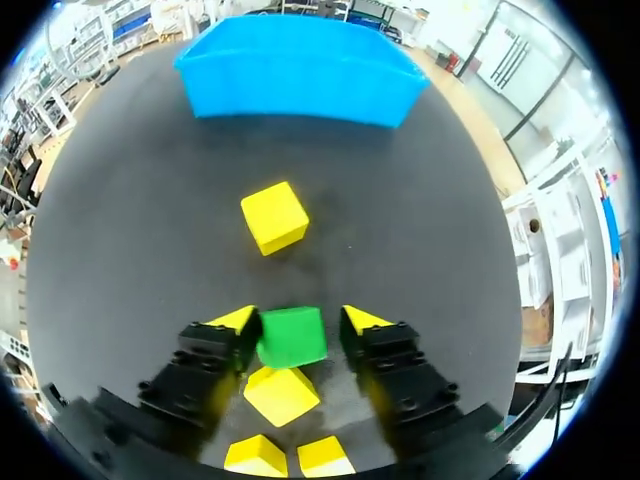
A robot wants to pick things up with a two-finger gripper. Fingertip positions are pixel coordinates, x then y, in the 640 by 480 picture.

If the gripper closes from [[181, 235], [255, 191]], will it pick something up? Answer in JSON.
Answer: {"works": false, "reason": "slips"}

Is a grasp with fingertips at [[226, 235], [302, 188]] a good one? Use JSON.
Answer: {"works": true}

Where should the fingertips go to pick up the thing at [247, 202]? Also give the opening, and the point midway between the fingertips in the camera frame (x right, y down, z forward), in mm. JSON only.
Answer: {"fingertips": [[236, 242], [311, 209]], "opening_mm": 53, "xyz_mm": [-21, -5, 134]}

